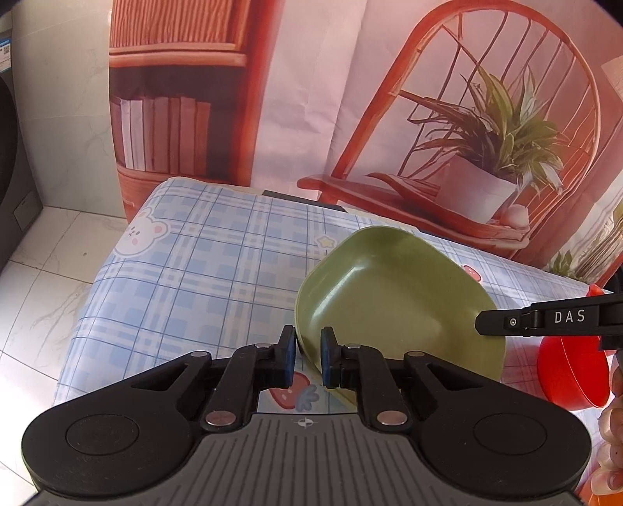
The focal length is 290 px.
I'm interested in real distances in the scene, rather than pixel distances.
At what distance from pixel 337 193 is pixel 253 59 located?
0.686 feet

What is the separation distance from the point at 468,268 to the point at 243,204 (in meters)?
0.243

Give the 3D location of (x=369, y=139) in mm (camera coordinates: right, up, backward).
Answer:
(79, 151, -328)

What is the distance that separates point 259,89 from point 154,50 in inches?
5.28

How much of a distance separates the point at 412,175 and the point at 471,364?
0.266m

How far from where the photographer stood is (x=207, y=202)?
9.99 inches

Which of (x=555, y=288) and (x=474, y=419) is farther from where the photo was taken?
(x=555, y=288)

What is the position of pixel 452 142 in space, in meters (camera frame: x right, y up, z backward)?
(0.188, 0.154, -0.316)

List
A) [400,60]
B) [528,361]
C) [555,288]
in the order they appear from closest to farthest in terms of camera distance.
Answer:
[528,361] → [400,60] → [555,288]

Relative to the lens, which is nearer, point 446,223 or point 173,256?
point 173,256

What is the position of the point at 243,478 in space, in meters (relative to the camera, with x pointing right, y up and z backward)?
(-0.011, -0.039, -0.041)

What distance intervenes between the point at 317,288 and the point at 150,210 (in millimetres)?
169

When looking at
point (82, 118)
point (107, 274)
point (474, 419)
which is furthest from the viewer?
point (82, 118)

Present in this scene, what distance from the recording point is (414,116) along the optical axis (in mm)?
297

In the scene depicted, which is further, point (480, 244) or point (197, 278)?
point (480, 244)

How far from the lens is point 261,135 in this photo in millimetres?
317

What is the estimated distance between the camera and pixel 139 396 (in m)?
0.061

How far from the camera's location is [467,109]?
279 millimetres

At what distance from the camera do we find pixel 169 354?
153mm

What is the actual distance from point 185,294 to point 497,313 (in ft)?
0.715

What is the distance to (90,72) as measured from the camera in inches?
19.07

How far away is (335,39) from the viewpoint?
235mm

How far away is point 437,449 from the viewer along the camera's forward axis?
0.046 m
